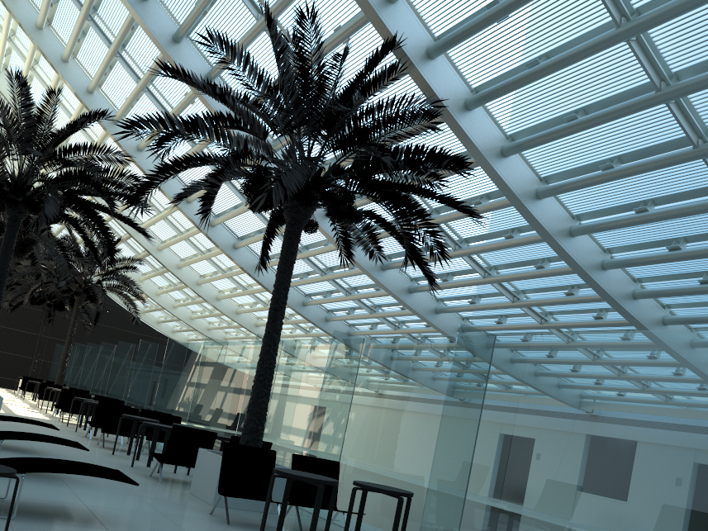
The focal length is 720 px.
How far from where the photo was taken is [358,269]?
18749 millimetres

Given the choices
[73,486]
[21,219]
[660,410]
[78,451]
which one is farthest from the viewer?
[21,219]

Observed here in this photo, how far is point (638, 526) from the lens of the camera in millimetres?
5595

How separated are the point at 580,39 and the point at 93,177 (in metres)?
8.19

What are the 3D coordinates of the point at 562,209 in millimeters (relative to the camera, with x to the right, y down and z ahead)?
(3516, -924, 12465)

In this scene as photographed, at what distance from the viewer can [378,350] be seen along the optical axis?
9.87 metres

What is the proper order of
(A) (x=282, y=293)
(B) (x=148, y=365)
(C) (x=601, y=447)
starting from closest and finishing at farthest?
(C) (x=601, y=447) → (A) (x=282, y=293) → (B) (x=148, y=365)

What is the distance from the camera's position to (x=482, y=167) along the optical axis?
11928 mm

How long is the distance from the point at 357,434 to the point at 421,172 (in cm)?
434

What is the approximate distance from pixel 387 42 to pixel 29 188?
7.74 m

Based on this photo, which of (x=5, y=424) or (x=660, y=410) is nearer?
(x=660, y=410)

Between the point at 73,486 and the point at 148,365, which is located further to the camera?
the point at 148,365

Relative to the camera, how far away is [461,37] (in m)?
10.7

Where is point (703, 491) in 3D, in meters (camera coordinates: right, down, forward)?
(2.64, 1.70, 5.24)

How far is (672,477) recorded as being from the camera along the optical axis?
18.0 feet

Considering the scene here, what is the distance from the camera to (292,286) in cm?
2242

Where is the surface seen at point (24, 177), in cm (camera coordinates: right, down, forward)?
(-630, -165, 1424)

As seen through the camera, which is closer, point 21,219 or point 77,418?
point 21,219

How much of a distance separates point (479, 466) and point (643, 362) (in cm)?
217

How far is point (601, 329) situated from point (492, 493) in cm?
977

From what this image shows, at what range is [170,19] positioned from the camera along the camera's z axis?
51.8ft

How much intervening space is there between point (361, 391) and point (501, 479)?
3.21 metres

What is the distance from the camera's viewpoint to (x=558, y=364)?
692 centimetres
